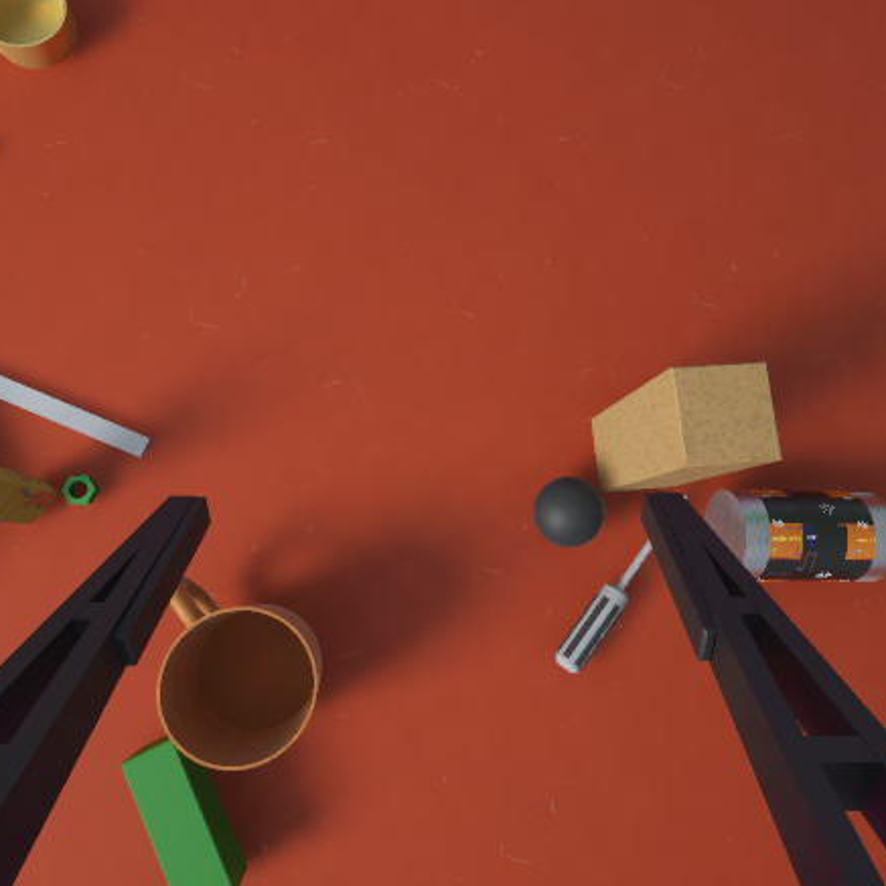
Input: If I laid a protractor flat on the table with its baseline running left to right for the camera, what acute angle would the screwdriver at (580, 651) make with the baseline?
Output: 52°.
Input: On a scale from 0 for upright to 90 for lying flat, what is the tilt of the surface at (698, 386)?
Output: 90°.
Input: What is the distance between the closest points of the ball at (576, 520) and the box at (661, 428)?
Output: 9 millimeters.
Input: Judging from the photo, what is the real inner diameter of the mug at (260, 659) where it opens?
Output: 74 millimeters.
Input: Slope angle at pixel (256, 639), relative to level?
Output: 0°.
